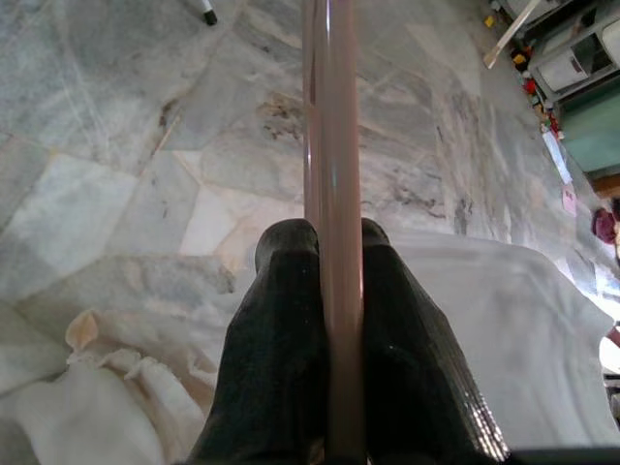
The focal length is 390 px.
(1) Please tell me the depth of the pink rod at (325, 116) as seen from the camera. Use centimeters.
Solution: 7 centimeters
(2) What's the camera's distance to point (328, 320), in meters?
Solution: 0.06 meters
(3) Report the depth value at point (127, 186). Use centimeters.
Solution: 82 centimeters
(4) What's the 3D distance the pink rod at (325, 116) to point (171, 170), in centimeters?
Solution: 87 centimeters
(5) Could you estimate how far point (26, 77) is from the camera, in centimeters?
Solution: 77 centimeters
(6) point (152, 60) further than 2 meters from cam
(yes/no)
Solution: No
